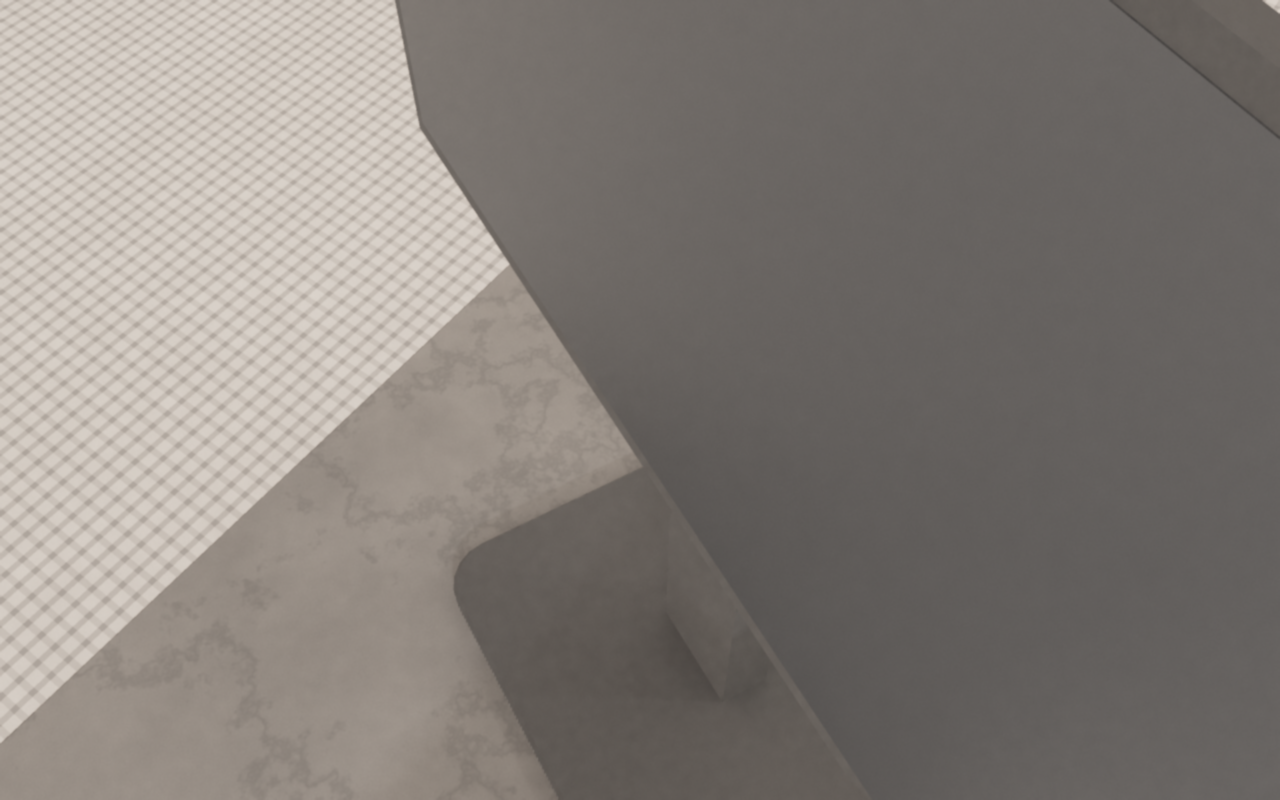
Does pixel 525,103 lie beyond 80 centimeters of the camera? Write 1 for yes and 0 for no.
0
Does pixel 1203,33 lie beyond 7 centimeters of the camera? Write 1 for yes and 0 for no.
1
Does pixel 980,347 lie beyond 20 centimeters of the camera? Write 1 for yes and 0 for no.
1
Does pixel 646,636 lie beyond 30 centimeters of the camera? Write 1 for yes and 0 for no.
1
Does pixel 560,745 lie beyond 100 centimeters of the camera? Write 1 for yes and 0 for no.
0
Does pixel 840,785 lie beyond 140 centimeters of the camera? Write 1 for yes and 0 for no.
0
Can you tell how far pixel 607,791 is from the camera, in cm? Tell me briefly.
I'd estimate 57.3 centimeters.
